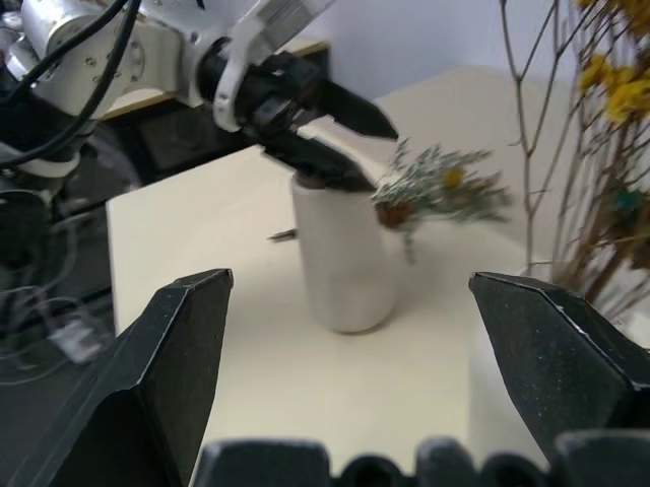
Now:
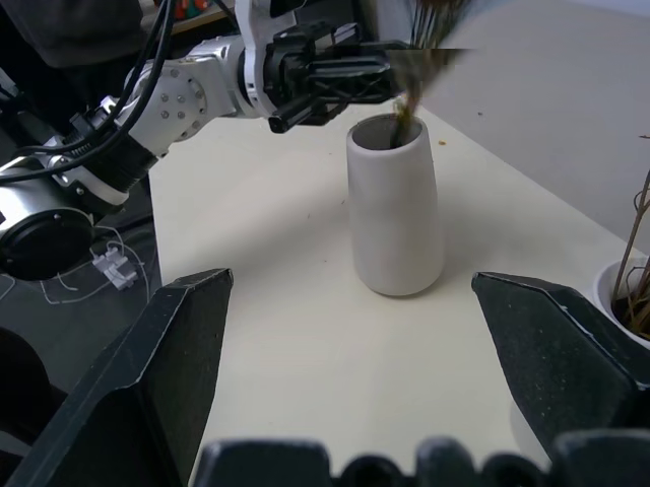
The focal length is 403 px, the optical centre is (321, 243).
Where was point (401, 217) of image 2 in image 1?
[349, 252]
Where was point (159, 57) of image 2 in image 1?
moved
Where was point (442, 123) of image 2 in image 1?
[389, 174]
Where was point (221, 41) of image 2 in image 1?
moved
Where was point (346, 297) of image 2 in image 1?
[306, 337]
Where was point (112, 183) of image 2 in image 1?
moved
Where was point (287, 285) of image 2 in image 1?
[249, 330]
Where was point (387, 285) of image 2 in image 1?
[343, 321]
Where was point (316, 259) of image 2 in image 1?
[276, 303]
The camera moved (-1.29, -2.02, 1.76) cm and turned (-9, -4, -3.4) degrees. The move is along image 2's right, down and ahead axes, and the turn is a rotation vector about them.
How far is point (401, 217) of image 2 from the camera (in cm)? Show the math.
Same point in image 1: (349, 252)
Lens distortion: small
With the camera's turn undone = (349, 252) rotated by (9, 4, 3.4) degrees = (379, 191)
Parallax in y = 191 − 217 = -26 px
Pixels from centre = 191 − 243 = -52 px
Depth = (focal length × move down − pixels from centre × move ahead) / parallax = (403 × (-2.02) − (-52) × 1.76) / (-26) = (-814.06 − (-91.52)) / (-26) = -722.54 / (-26) = 27.8 cm
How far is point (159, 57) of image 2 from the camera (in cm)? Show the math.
Same point in image 1: it moved, so can't triangulate
Depth ≈ 26.3 cm
